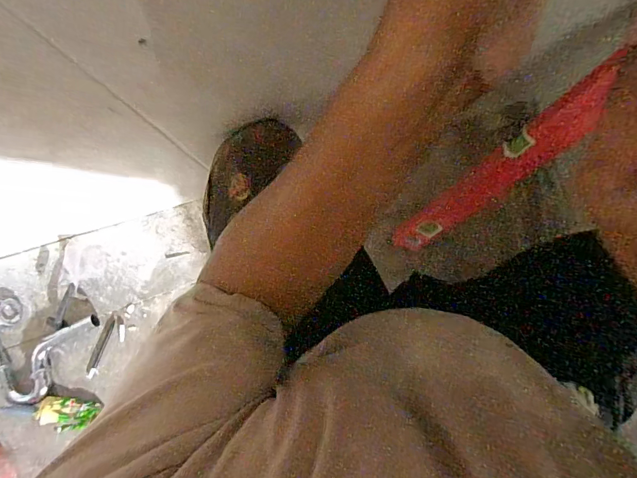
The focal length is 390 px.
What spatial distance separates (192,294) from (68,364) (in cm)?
69.6

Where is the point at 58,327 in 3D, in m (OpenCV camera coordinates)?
(-0.585, 0.188, 0.747)

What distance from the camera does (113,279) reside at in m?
0.777

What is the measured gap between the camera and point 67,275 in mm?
756

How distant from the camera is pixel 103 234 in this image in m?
0.779

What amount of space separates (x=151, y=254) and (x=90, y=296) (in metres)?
0.163

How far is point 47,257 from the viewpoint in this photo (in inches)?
29.98

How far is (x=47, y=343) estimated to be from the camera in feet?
2.415

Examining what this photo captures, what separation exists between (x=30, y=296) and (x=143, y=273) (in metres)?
0.260

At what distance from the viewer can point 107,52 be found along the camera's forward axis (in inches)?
37.26

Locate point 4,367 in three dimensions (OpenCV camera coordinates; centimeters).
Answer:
(-70.4, 27.4, 73.5)

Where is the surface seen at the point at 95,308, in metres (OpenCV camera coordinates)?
(-0.516, 0.150, 0.772)

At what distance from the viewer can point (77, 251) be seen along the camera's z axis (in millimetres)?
763

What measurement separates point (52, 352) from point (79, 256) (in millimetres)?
210

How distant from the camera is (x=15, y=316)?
748 mm

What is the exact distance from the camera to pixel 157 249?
784 millimetres
